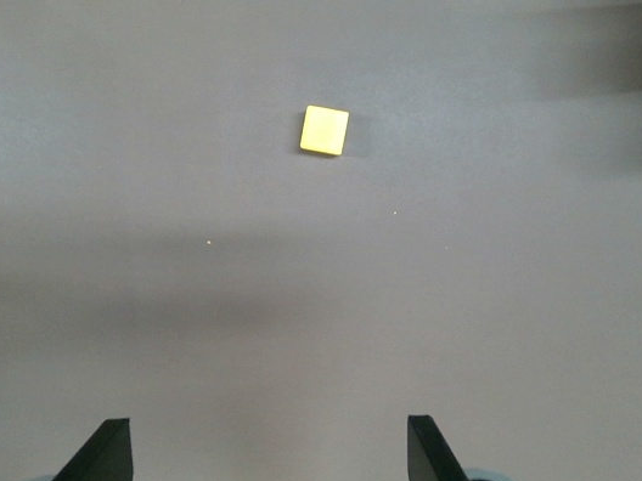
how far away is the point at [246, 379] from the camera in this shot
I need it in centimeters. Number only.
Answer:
65.0
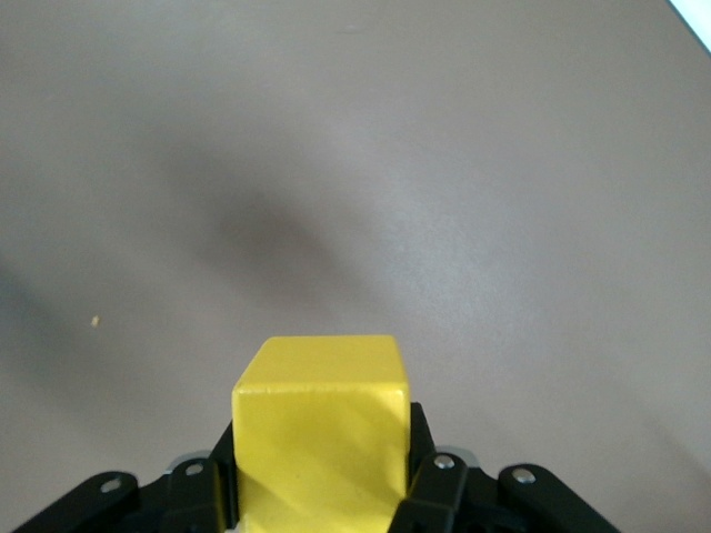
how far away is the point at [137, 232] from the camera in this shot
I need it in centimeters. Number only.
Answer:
32.9
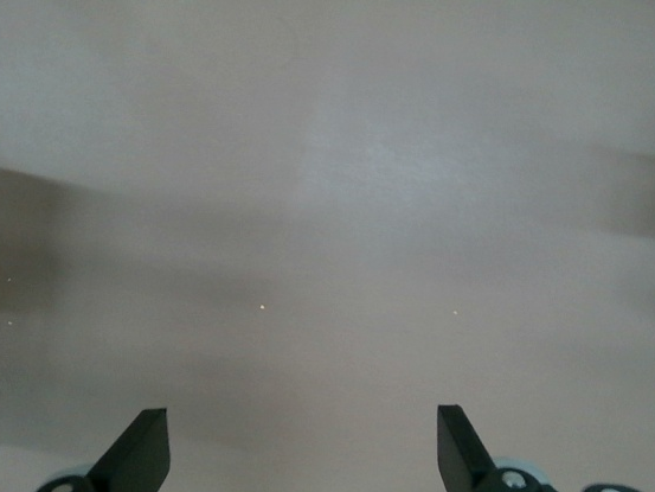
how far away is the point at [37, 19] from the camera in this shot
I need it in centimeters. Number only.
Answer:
52.7
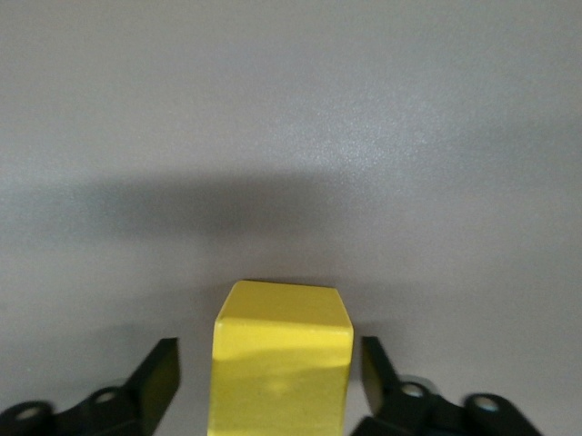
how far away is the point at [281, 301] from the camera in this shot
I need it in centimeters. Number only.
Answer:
14.7
